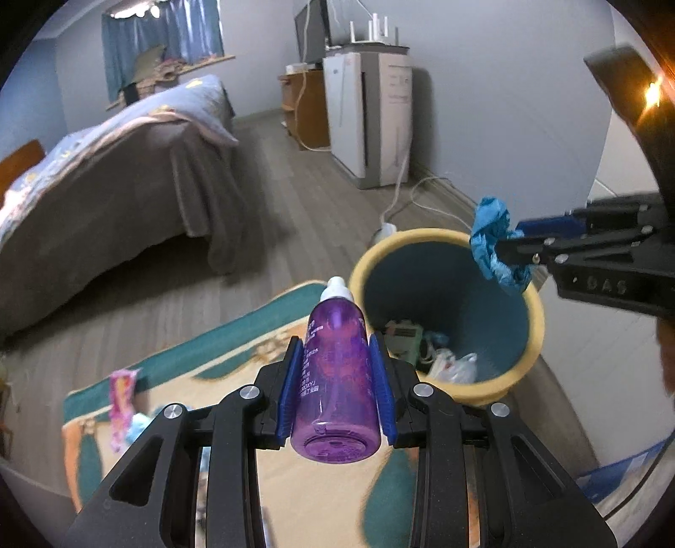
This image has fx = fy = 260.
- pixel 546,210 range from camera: 19.7in
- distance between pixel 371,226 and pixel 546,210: 21.7in
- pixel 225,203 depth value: 27.4in
